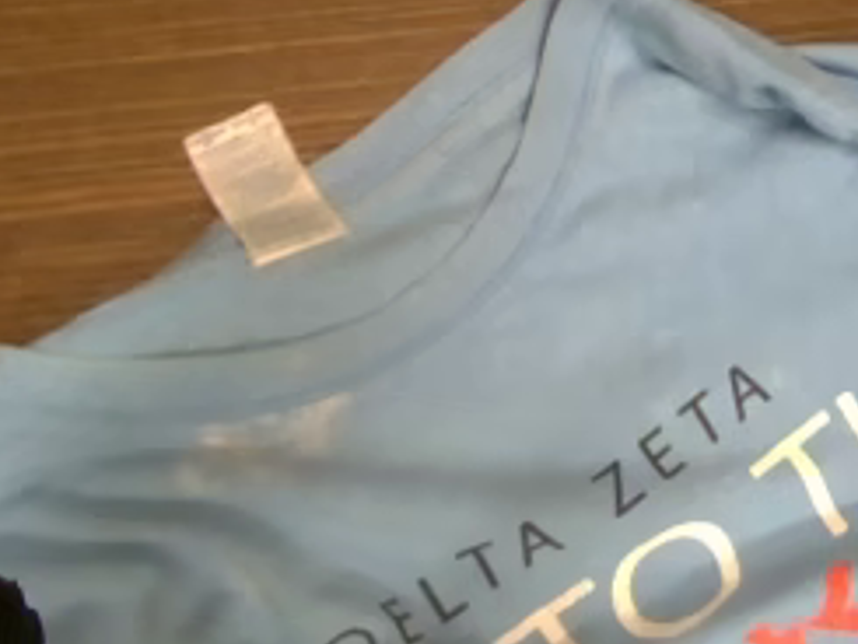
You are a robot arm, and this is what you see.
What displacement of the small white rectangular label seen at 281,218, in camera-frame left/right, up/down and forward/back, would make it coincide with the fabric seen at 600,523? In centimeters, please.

right 9.0 centimeters, down 8.5 centimeters and back 0.2 centimeters

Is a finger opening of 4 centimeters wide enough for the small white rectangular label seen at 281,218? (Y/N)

Y

